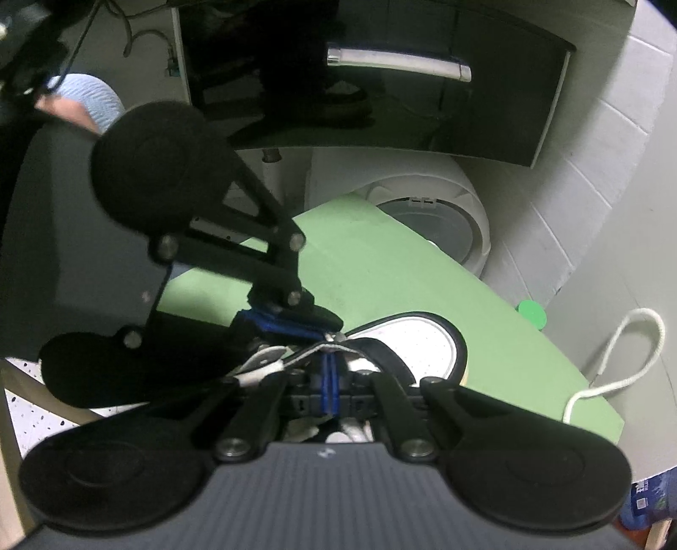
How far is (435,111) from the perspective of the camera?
309mm

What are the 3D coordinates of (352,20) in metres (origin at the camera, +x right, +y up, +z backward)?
(0.024, 0.256, -0.229)

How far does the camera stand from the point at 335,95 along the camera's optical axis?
0.297 metres

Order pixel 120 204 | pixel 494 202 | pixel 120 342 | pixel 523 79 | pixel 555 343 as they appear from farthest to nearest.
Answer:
1. pixel 494 202
2. pixel 555 343
3. pixel 523 79
4. pixel 120 342
5. pixel 120 204

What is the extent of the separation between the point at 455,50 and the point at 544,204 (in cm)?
25.2

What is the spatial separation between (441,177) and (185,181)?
0.409m

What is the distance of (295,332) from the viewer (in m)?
0.156

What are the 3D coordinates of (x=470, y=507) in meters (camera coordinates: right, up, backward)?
(0.022, -0.035, -0.036)

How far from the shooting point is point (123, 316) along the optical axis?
0.329ft

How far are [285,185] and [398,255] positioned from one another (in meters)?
0.522

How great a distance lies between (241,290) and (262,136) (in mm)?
183

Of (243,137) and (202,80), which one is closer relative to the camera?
(202,80)

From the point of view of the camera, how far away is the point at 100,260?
0.278 feet

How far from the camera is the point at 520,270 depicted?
0.438 metres

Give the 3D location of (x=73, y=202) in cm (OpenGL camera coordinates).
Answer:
(-7.6, 2.4, -6.9)

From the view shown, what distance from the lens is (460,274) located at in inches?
12.58

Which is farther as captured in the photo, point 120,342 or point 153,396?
point 153,396

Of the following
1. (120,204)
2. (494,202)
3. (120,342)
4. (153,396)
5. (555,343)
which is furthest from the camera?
(494,202)

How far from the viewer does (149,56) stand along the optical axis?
0.539 m

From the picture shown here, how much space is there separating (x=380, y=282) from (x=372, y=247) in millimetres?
50

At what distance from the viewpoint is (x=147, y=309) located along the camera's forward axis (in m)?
0.104

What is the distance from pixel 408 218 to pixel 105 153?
1.392 feet
